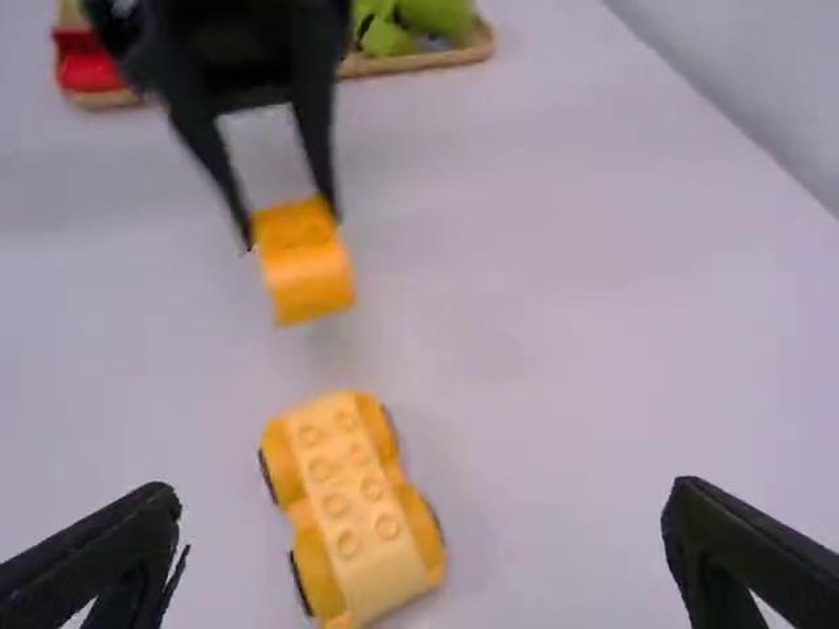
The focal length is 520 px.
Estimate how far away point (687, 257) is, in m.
0.35
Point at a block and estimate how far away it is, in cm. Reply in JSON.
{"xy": [303, 262], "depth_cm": 19.4}
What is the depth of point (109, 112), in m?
0.40
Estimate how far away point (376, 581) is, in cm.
18.9
